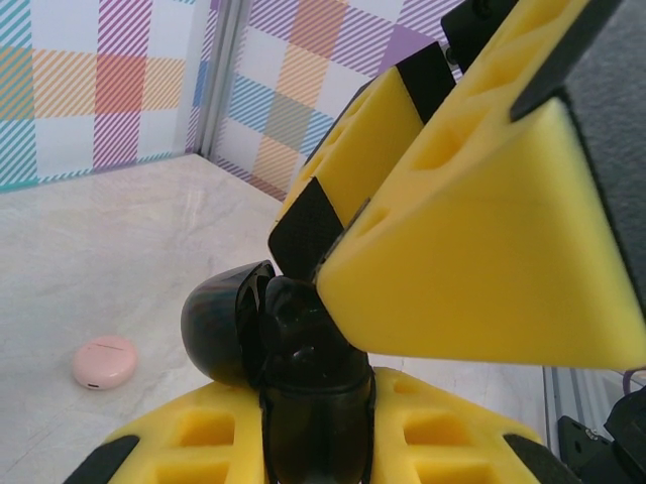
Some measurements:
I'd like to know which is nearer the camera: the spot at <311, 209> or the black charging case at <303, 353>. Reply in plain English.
I'd say the black charging case at <303, 353>.

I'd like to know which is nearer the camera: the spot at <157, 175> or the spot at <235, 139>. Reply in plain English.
I'd say the spot at <157, 175>.

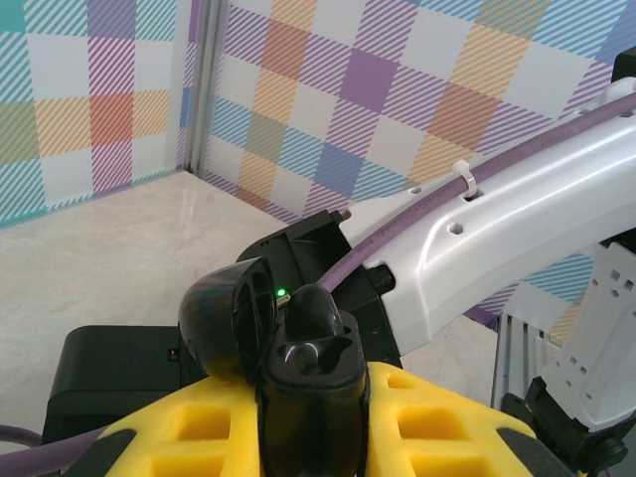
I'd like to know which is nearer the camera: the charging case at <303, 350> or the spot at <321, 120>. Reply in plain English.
I'd say the charging case at <303, 350>.

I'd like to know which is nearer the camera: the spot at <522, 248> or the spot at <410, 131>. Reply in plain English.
I'd say the spot at <522, 248>.

